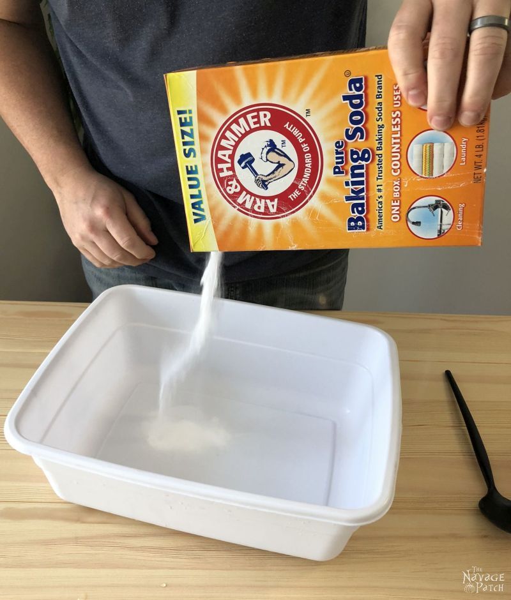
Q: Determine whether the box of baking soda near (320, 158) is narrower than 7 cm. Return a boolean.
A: false
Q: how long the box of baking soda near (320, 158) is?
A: 22.5 cm
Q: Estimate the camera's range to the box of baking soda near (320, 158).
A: 60.4 cm
